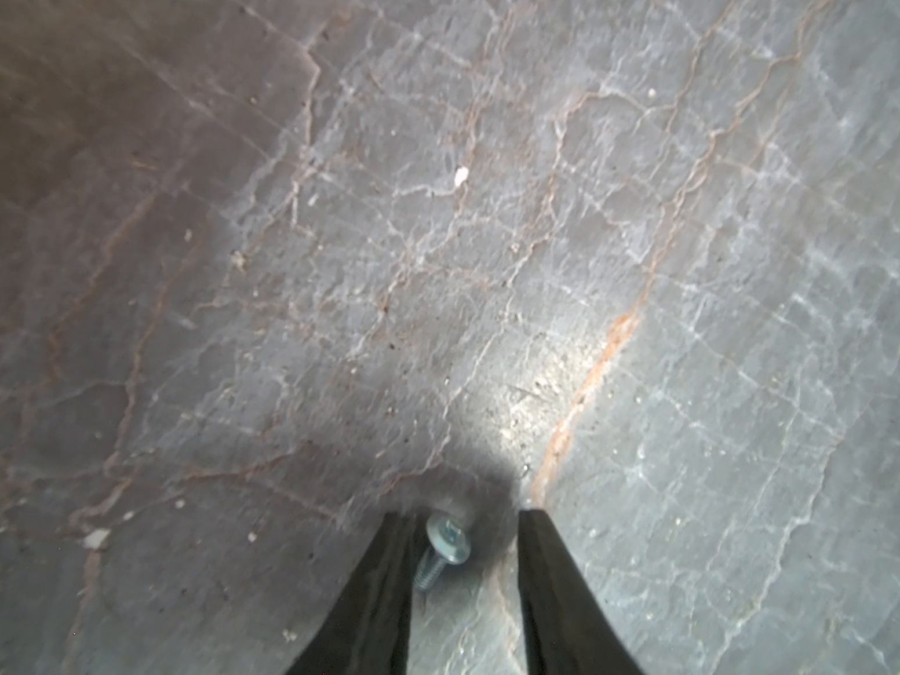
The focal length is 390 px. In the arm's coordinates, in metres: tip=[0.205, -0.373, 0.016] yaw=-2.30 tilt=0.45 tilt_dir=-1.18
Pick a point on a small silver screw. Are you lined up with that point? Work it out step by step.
Small silver screw: at (444, 542)
Spot straight below the gripper: (459, 536)
Error right in the image ≈ -0.004 m
Error up in the image ≈ -0.001 m
Image right, in the arm's axes = (cos(yaw), sin(yaw)) = (cos(-2.30), sin(-2.30)) = (-0.666, -0.746)
Image up, in the arm's axes = (-sin(yaw), cos(yaw)) = (0.746, -0.666)
Move = error right × image right + error up × image up = -0.004 × (-0.666, -0.746) + (-0.001) × (0.746, -0.666) = (0.002, 0.004) m
Goal = tip + move = (0.205, -0.373) + (0.002, 0.004) = (0.207, -0.369) m
Length of the move = √(0.002² + 0.004²) = 0.004 m
Lined up (within 0.02 m)? 0.004 < 0.02, so yes
